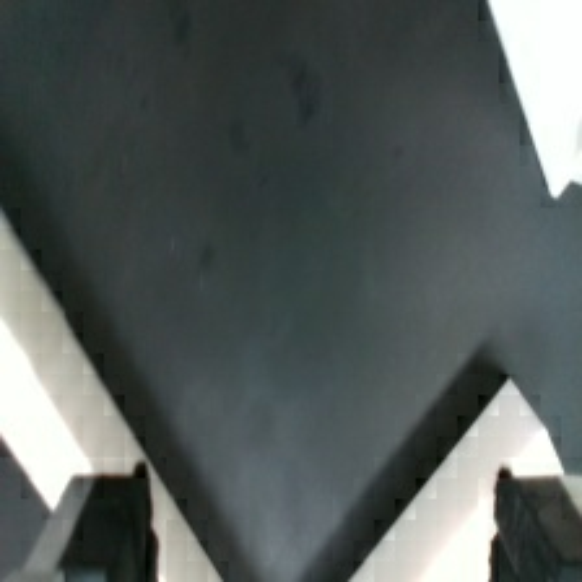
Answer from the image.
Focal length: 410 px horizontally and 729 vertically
the point at 9,523 camera depth (cm): 21
the point at 455,45 distance from the point at 349,107 (cm): 5
the point at 281,139 observed depth (cm): 18
distance camera to the point at 349,107 (cm): 18
the point at 455,45 distance from lens (cm): 18
the point at 268,154 z distance from camera (cm): 18
